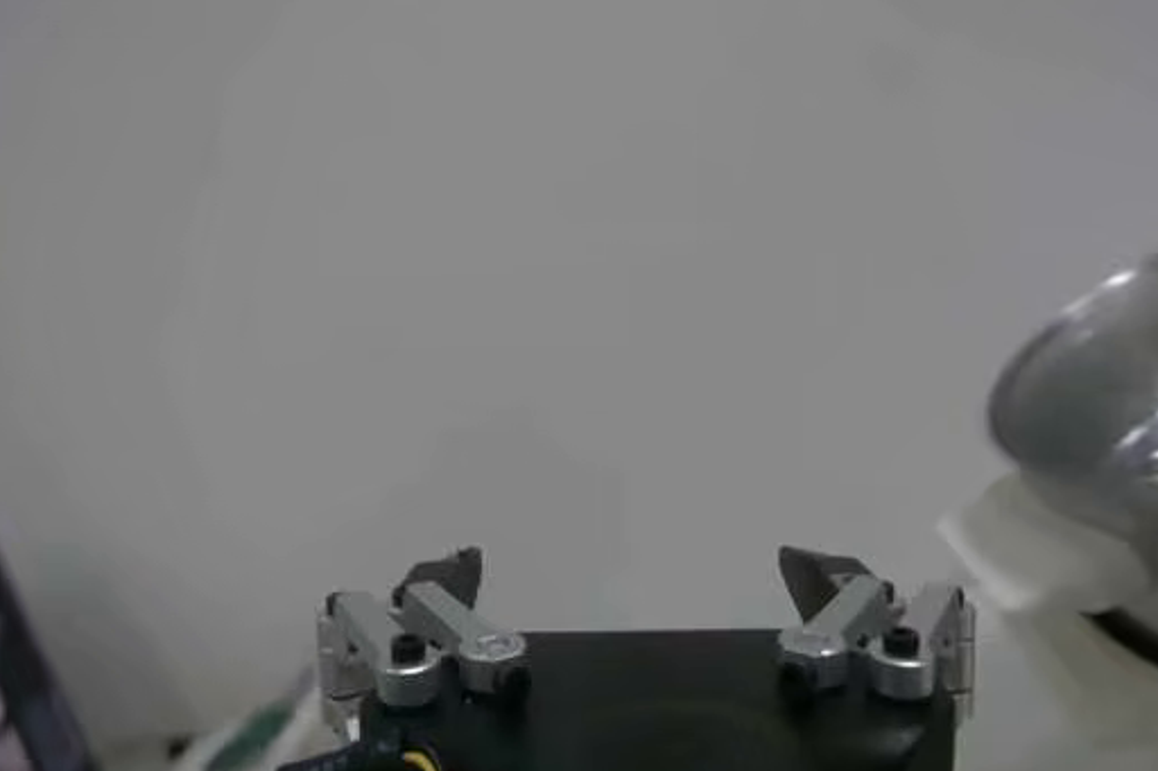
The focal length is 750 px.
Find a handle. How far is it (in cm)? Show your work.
Pixel: (1046, 564)
Edge pixels: (989, 595), (1084, 525)
Span in pixels = sqrt((1084 - 989)**2 + (595 - 525)**2) = 118 px
Actual span ~ 3.9 cm
Distance = focal length * actual span / span in pixels = 750 * 3.9 / 118 = 24.8 cm
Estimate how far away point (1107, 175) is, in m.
0.540
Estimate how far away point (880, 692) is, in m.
0.151
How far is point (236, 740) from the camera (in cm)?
52.0
